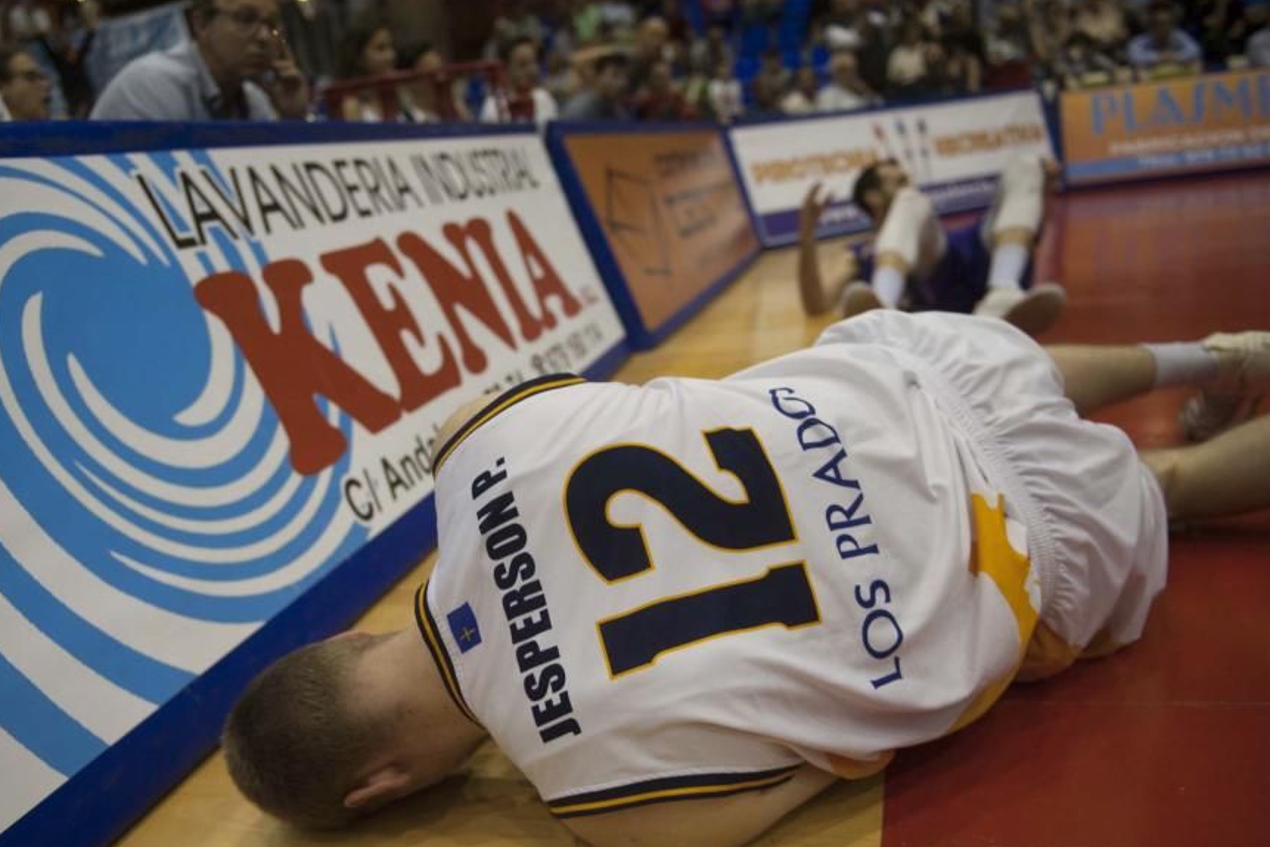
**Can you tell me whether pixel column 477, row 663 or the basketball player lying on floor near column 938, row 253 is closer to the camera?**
Pixel column 477, row 663

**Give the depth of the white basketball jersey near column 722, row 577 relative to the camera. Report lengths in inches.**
Approximately 43.4 in

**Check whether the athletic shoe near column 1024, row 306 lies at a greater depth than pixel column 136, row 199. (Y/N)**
Y

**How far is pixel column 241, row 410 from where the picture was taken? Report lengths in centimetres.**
Approximately 163.3 cm

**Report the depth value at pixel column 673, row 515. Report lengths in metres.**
Approximately 1.121 m

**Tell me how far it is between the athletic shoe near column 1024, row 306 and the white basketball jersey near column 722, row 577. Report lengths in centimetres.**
Approximately 155.8 cm

